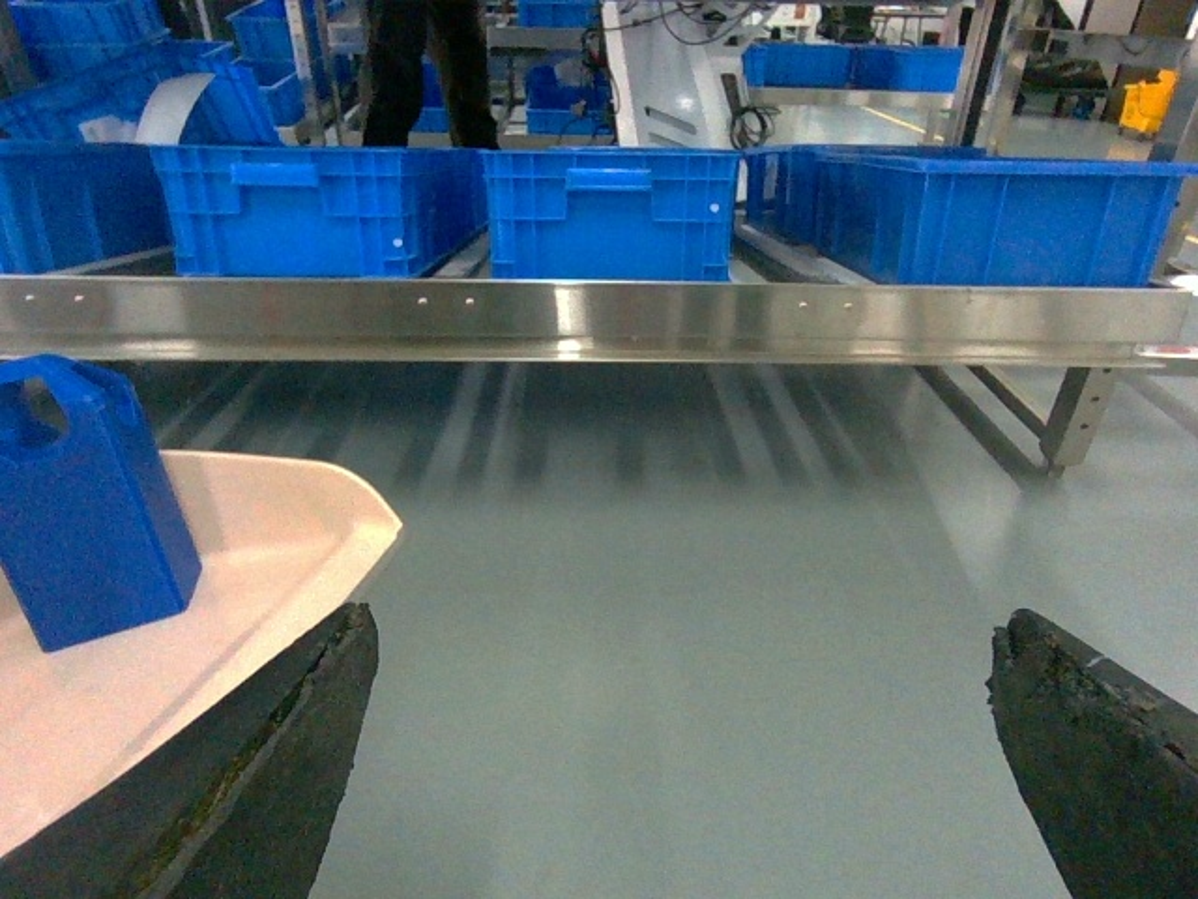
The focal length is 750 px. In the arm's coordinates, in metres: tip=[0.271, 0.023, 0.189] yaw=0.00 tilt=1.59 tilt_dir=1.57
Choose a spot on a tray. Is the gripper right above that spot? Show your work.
Tray: at (292, 532)
Going straight down, the gripper lands: below the image
Offset right in the image: about -0.138 m
Offset up in the image: about 0.171 m
Image right, in the arm's axes = (cos(yaw), sin(yaw)) = (cos(0.00), sin(0.00)) = (1.000, 0.000)
Image up, in the arm's axes = (-sin(yaw), cos(yaw)) = (0.000, 1.000)
Move = offset right * image right + offset up * image up = -0.138 * (1.000, 0.000) + 0.171 * (0.000, 1.000) = (-0.138, 0.171) m
Target = tip + move = (0.271, 0.023) + (-0.138, 0.171) = (0.133, 0.194) m
Length of the move = sqrt((-0.138)^2 + 0.171^2) = 0.220 m
Lined up (within 0.02 m)? 0.220 >= 0.02, so no
